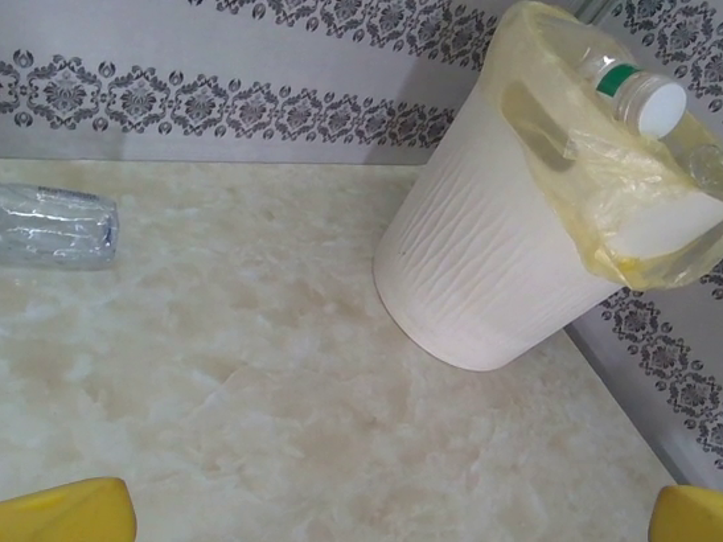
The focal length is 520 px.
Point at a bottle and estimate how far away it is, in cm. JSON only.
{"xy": [24, 222], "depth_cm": 38.5}
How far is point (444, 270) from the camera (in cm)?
50.7
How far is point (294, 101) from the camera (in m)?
0.575
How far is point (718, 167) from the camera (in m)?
0.459
